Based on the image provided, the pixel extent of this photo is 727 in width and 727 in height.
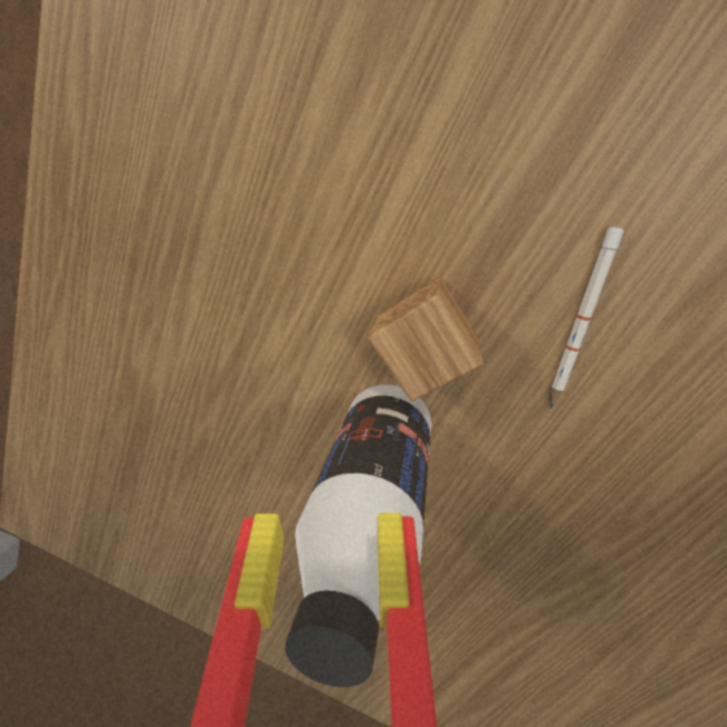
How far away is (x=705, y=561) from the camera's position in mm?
270

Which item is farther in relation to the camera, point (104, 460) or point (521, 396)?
point (104, 460)

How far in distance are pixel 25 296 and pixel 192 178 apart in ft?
0.523

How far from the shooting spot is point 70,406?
0.323 m

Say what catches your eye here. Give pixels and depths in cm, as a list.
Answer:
- pencil (586, 310): 21.9 cm
- bottle (347, 530): 16.0 cm
- cube (426, 340): 20.4 cm

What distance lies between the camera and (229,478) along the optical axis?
32.1 centimetres

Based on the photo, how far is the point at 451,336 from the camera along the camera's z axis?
20.1cm

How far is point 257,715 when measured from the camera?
181.5cm

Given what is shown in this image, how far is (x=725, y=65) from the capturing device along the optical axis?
17.6 cm

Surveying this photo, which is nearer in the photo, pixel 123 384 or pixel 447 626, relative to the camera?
pixel 123 384

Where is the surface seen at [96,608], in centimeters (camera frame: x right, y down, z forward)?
(-110.1, 101.0, 172.8)

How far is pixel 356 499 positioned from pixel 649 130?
0.209 meters

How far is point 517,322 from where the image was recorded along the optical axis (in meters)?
0.234

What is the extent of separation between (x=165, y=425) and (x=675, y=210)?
1.111 feet

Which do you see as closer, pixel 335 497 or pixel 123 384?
pixel 335 497

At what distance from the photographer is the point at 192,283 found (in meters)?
0.263

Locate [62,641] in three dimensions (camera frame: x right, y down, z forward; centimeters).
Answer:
(-135.3, 125.3, 188.4)

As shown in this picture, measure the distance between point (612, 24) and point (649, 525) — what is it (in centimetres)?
27.5
